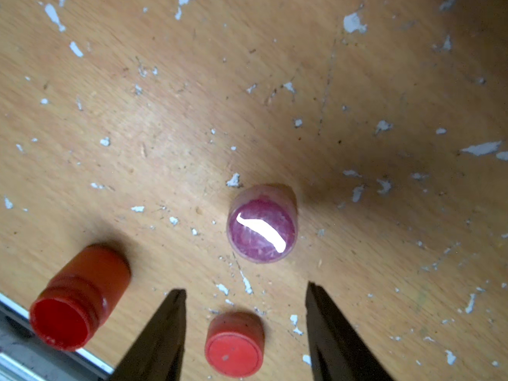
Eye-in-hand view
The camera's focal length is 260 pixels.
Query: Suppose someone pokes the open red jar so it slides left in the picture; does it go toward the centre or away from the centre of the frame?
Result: away from the centre
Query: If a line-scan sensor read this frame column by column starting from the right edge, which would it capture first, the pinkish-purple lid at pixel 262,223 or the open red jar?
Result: the pinkish-purple lid
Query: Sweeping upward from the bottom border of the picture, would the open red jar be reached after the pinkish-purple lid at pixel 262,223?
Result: no
